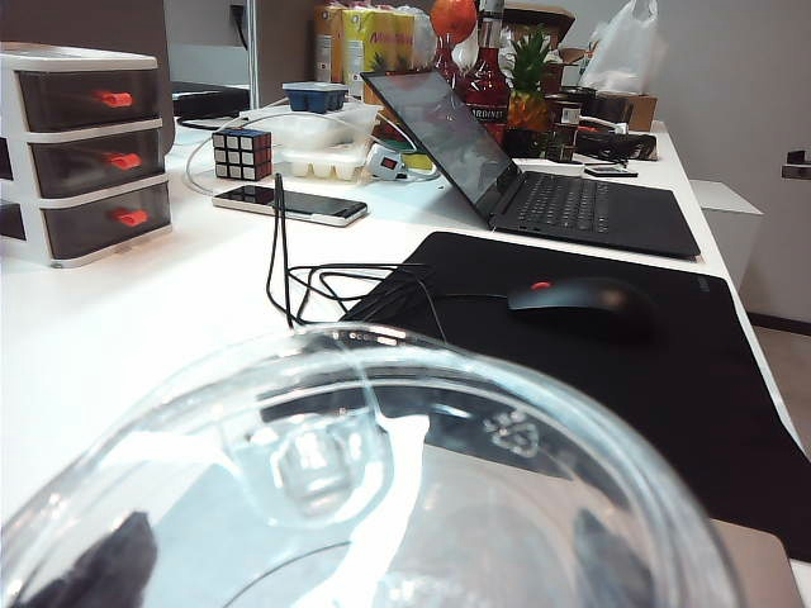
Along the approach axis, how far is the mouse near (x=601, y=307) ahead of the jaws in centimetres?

29.1 centimeters.

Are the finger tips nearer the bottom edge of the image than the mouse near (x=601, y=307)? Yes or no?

Yes.

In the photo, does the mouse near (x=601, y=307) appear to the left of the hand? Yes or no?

No.

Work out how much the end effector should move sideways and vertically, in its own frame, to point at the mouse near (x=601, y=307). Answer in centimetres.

Right by 13.7 centimeters; down by 11.8 centimeters.

